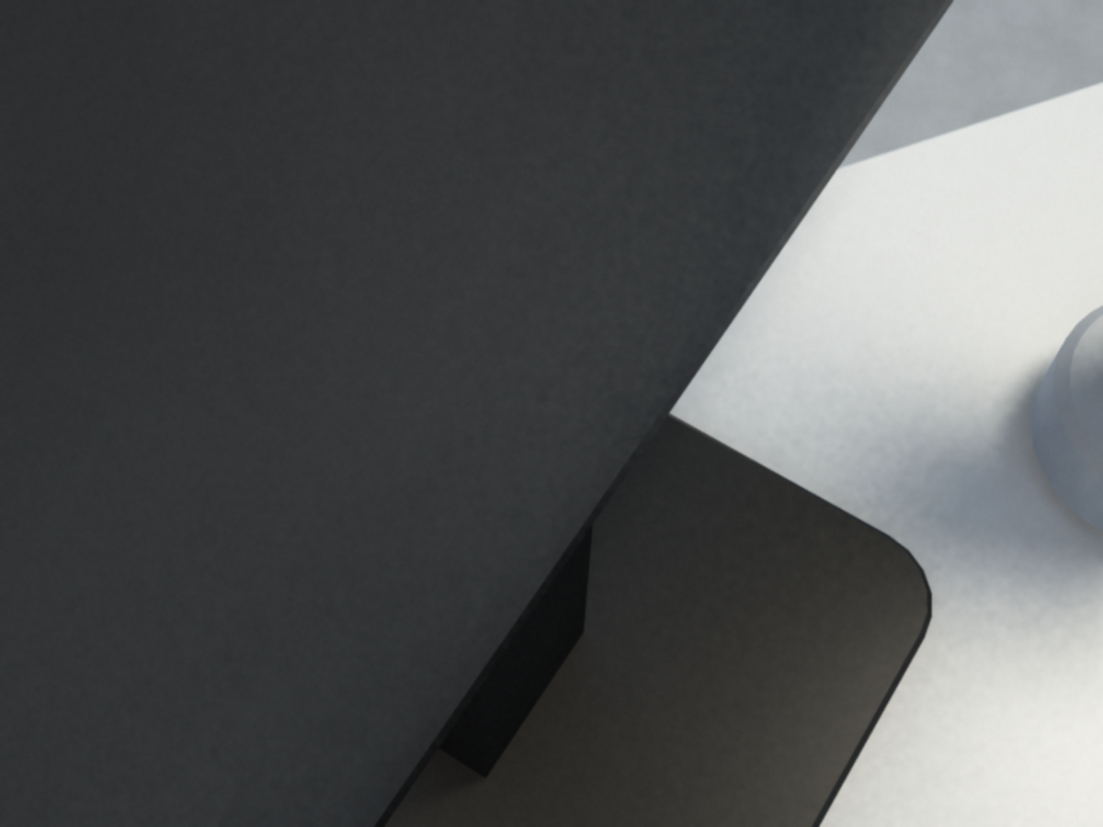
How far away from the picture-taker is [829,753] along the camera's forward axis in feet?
1.575

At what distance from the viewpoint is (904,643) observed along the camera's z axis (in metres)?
0.497

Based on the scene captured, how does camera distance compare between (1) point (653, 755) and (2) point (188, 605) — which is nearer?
(2) point (188, 605)

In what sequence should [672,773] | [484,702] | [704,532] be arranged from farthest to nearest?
[704,532]
[672,773]
[484,702]

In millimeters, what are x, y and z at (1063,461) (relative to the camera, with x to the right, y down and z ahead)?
(166, 16, 517)

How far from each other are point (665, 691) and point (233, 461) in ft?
1.073

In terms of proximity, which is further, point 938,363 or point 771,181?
point 938,363

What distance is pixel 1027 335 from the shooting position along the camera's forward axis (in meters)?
0.563

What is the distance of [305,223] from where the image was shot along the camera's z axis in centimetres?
16.6

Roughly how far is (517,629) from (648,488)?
16.6 cm

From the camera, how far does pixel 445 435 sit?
0.242m

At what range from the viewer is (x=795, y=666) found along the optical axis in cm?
49.3

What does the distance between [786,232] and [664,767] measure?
17.0cm

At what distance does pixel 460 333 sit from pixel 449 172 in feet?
0.122

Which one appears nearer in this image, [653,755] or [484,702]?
[484,702]

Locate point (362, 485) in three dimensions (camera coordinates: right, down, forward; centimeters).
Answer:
(-2.6, 1.0, 22.1)

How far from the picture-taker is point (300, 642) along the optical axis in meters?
0.231

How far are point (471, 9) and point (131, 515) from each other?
6.6 centimetres

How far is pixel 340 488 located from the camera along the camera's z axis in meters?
0.214

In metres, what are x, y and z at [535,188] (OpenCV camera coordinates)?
(-0.002, -0.031, 0.222)

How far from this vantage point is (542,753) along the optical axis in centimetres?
47.9

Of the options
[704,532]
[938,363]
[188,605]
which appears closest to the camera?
[188,605]

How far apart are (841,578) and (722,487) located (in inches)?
1.91
